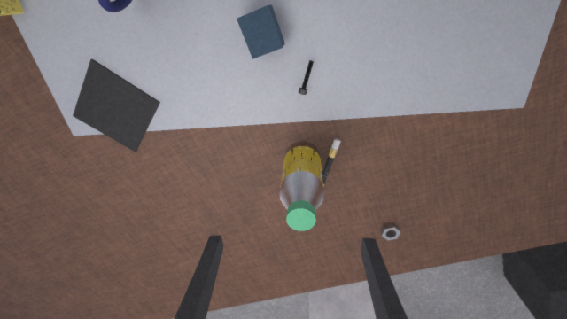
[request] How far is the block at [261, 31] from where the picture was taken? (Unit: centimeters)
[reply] about 28.3 cm
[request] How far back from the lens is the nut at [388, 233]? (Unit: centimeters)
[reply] about 44.7 cm
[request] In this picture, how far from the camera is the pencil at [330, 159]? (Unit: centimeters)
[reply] about 38.3 cm
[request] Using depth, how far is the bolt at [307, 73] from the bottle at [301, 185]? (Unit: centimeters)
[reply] about 13.7 cm
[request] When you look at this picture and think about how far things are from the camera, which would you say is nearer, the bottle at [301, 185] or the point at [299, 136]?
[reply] the bottle at [301, 185]
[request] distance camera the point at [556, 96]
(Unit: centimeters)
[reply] about 32.8 cm
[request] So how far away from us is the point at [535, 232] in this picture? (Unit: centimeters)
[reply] about 43.0 cm
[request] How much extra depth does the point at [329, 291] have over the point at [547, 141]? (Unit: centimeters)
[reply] about 108.0 cm
